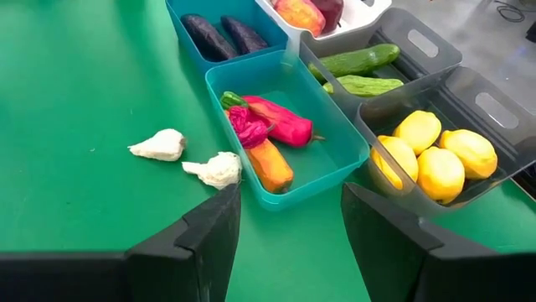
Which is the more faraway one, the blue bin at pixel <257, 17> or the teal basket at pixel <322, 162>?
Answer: the blue bin
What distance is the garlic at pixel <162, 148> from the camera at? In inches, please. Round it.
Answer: 13 in
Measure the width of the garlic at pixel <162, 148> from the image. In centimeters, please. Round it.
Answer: 3 cm
